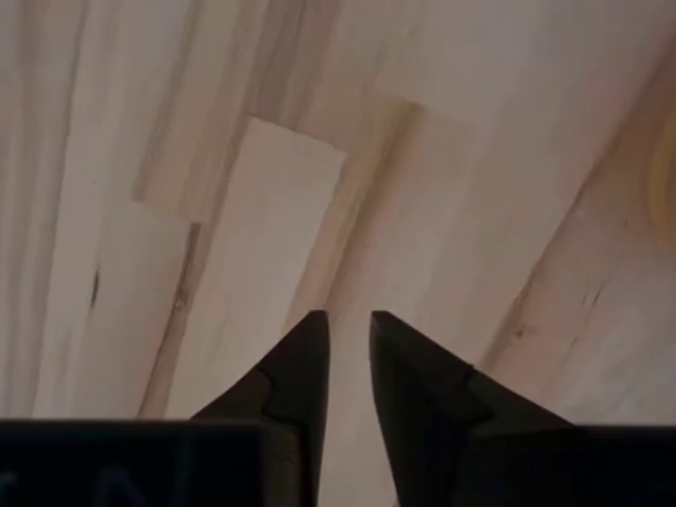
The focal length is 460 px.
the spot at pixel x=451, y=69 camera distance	0.171 m.
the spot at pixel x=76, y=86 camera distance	0.175 m.
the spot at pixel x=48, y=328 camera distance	0.216 m.
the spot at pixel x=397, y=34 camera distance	0.167 m.
